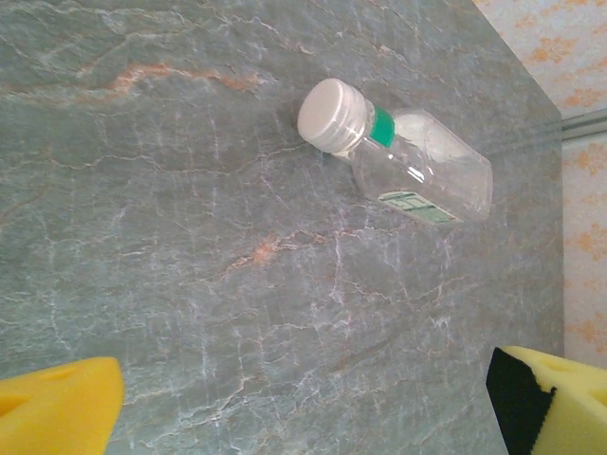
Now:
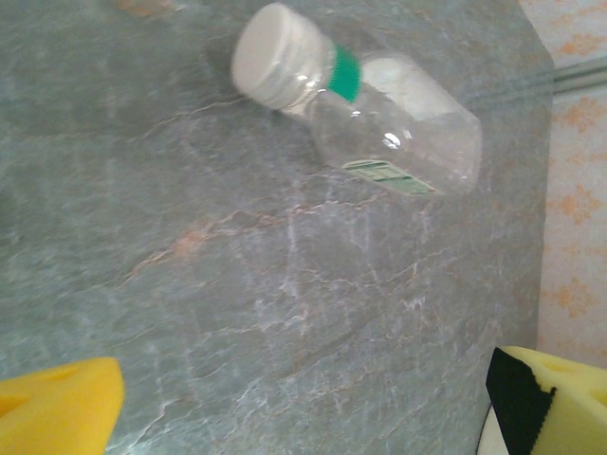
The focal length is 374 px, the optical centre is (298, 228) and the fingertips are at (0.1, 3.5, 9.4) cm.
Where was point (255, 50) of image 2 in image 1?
[317, 111]
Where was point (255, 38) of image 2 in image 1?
[316, 102]
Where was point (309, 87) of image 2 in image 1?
[356, 137]
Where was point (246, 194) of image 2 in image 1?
[305, 218]
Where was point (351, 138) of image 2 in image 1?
[385, 175]
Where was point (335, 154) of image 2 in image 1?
[372, 187]
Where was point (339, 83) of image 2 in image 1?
[377, 134]
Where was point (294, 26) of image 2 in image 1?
[345, 93]
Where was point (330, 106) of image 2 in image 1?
[370, 151]
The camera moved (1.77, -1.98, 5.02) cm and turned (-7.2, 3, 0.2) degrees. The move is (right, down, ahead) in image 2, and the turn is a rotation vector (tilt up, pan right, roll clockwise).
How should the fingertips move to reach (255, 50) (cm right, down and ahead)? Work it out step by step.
Match in image 1: (317, 111)
Lens distortion: small
With the camera's turn undone = (317, 111) rotated by (7.2, -3, -0.2) degrees = (297, 57)
Parallax in x = 297 - 255 = 42 px
Pixels from centre = 297 - 298 = -1 px
Depth = (focal length * move right - pixels from centre * move ahead) / parallax = (374 * 1.77 - (-1) * 5.02) / 42 = (661.98 - (-5.02)) / 42 = 667 / 42 = 15.9 cm
Right of the camera = (x - centre x) * depth / focal length = (255 - 298) * 15.9 / 374 = -1.8 cm
Down from the camera = (y - centre y) * depth / focal length = (50 - 228) * 15.9 / 374 = -7.6 cm
From the fingertips = (right, down, depth) - fingertips = (-1.8, -7.6, 15.9) - (0.1, 3.5, 9.4) = (-1.9, -11.1, 6.5) cm
Between the fingers? no
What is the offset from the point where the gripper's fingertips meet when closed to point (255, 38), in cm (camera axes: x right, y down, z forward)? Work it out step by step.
Match in image 1: (316, 102)
Lens distortion: small
With the camera's turn undone = (316, 102) rotated by (7.2, -3, -0.2) degrees = (296, 47)
Parallax in x = 296 - 255 = 41 px
Pixels from centre = 296 - 298 = -2 px
Depth = (focal length * move right - pixels from centre * move ahead) / parallax = (374 * 1.77 - (-2) * 5.02) / 41 = (661.98 - (-10.04)) / 41 = 672.02 / 41 = 16.4 cm
Right of the camera = (x - centre x) * depth / focal length = (255 - 298) * 16.4 / 374 = -1.9 cm
Down from the camera = (y - centre y) * depth / focal length = (38 - 228) * 16.4 / 374 = -8.3 cm
From the fingertips = (right, down, depth) - fingertips = (-1.9, -8.3, 16.4) - (0.1, 3.5, 9.4) = (-2.0, -11.8, 7.0) cm
Between the fingers? no
